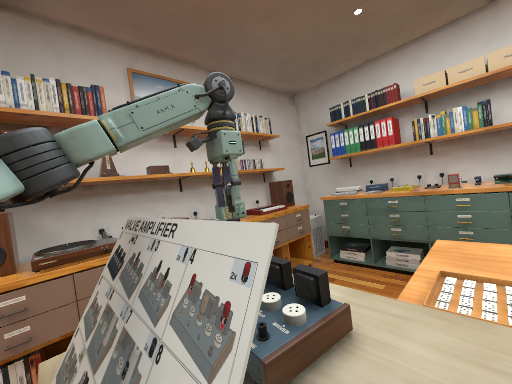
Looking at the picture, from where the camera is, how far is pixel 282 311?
0.397m

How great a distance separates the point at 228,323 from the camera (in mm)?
160

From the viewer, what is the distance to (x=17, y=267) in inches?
50.32

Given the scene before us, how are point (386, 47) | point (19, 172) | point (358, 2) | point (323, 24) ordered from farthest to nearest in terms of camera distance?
point (386, 47)
point (323, 24)
point (358, 2)
point (19, 172)

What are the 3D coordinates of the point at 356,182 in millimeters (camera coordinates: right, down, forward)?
(1394, -132, 3109)

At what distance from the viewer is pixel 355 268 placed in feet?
8.613

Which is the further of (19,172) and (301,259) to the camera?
(301,259)

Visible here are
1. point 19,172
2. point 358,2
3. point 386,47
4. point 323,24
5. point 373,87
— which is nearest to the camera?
point 19,172

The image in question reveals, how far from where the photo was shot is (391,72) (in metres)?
2.672

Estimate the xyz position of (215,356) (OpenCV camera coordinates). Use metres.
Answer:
(-0.028, 0.114, 0.156)

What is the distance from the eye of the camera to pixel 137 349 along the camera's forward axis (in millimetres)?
231

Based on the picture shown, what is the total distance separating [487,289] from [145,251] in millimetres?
826

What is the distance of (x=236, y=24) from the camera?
1927mm

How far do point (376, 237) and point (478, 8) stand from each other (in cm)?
238.2

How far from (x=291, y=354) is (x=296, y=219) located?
92.32 inches

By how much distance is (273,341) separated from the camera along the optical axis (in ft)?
1.145

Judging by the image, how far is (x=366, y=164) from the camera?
9.805 feet

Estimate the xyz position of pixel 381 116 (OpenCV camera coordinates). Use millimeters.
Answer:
(1567, -943, 2799)

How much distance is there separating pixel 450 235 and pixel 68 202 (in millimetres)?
3120

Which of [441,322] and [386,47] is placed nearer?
[441,322]

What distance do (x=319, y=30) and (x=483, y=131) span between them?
1766 millimetres

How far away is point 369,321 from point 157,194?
6.610 ft

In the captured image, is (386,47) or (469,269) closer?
(469,269)
